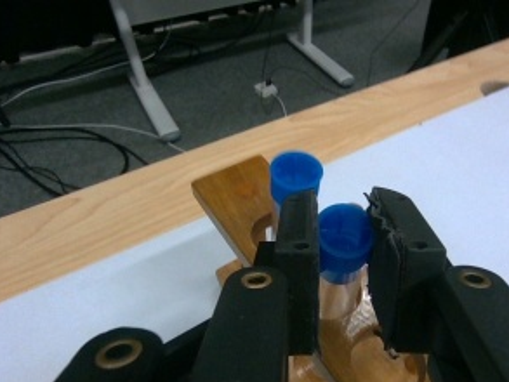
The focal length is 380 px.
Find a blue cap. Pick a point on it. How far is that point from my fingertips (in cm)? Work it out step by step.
Where the fingertips would meet: at (339, 233), depth ≈ 11.4 cm
Blue cap: at (296, 169), depth ≈ 10.4 cm
Forward = object depth - fingertip depth = 10.4 - 11.4 = -1.0 cm
Right of the fingertips ≈ -1.3 cm
Down from the fingertips ≈ -1.8 cm
Distance = √(forward² + right² + down²) = √((-1.0)² + (-1.3)² + (-1.8)²) = 2.4 cm
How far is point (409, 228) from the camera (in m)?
0.083
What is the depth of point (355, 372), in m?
0.100
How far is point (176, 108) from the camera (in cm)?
144.5
